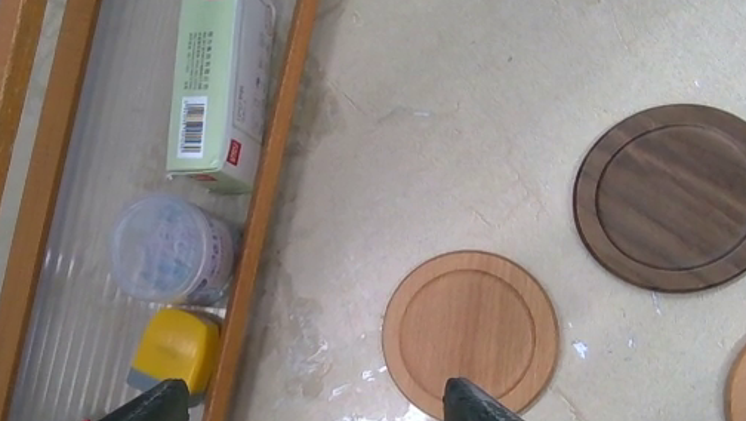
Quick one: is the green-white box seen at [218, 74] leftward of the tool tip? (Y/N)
Y.
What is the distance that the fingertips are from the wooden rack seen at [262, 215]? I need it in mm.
Roughly 188 millimeters.
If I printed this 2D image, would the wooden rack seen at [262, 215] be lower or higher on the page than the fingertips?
Higher.
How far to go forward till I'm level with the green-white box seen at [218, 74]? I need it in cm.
Roughly 20 centimeters.
